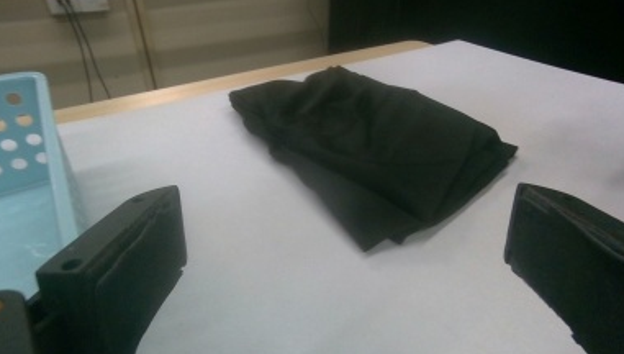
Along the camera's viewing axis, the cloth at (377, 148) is thirty centimetres out.
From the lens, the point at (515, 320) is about nineteen centimetres away.
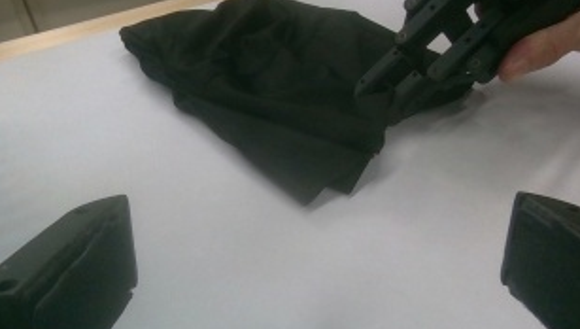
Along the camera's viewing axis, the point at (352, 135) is twenty-three centimetres out.
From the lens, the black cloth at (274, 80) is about twenty-nine centimetres away.
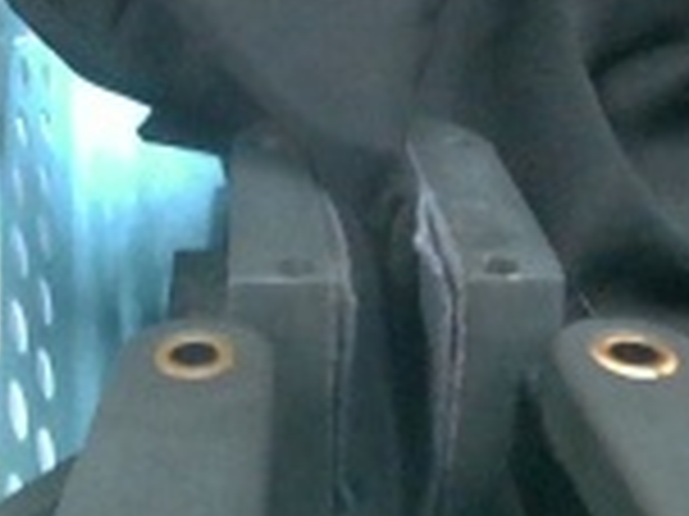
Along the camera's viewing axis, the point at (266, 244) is eight centimetres out.
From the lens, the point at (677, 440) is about six centimetres away.
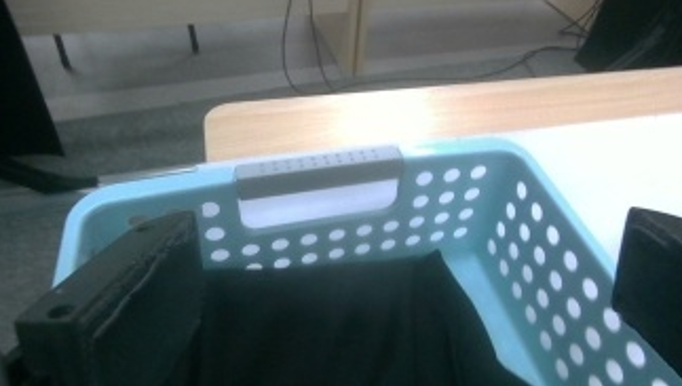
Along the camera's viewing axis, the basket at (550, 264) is twenty-one centimetres out.
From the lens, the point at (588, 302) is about nineteen centimetres away.
